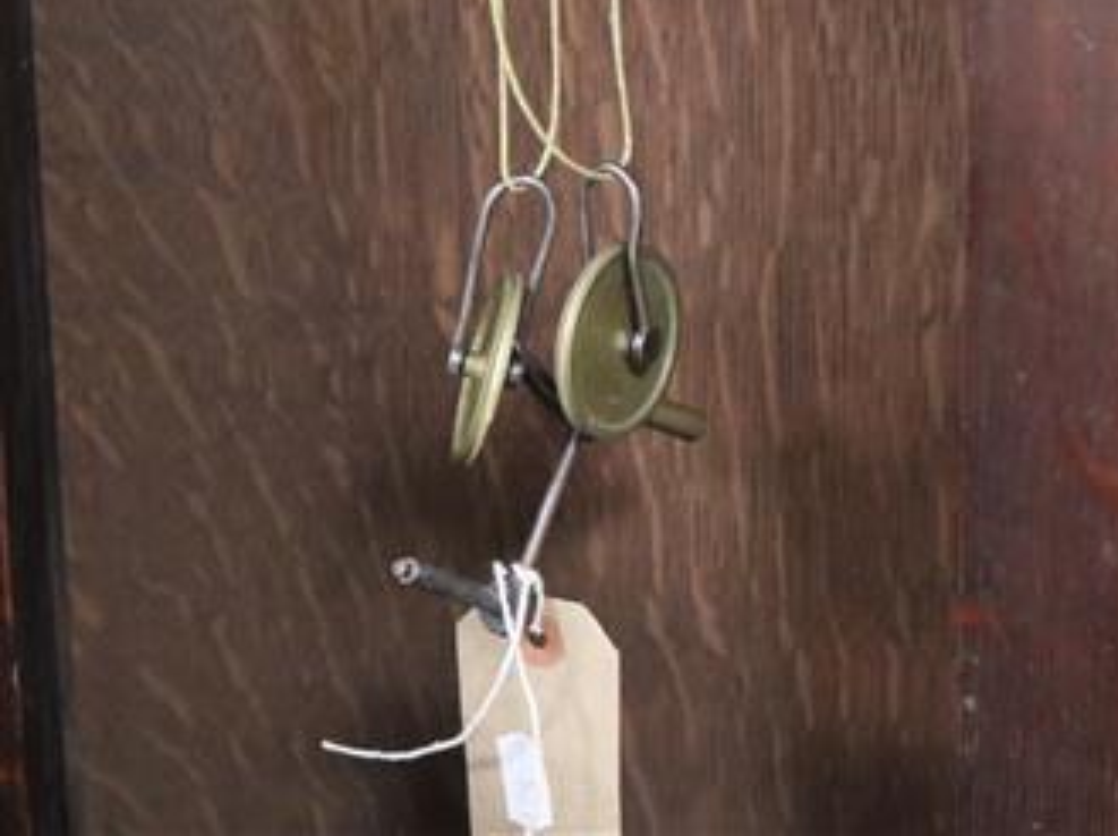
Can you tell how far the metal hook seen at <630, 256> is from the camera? 97.8 centimeters.
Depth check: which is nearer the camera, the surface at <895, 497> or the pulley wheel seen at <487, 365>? The pulley wheel seen at <487, 365>.
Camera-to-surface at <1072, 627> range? 86.0 centimeters.
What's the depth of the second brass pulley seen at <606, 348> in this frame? 98.1 centimeters.
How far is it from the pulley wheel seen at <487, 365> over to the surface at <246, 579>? 29.8 centimeters.
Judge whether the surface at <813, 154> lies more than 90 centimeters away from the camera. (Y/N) Y.
